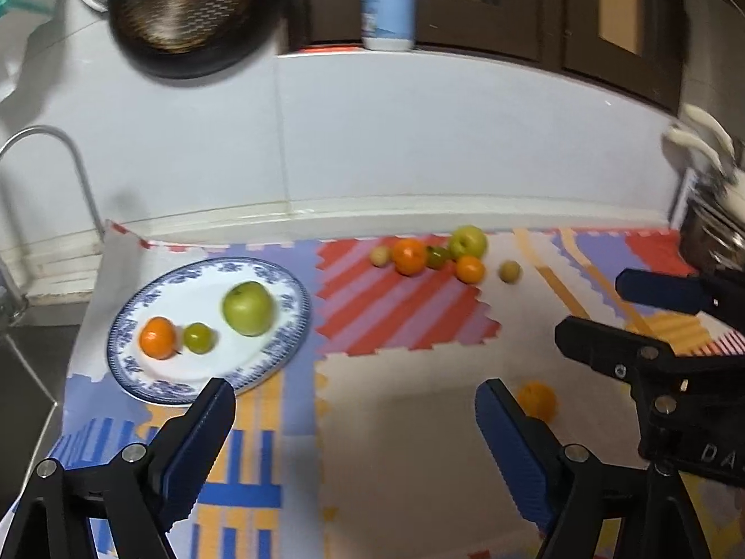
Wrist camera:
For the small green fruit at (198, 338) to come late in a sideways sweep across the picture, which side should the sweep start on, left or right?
right
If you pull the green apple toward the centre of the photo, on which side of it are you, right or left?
right
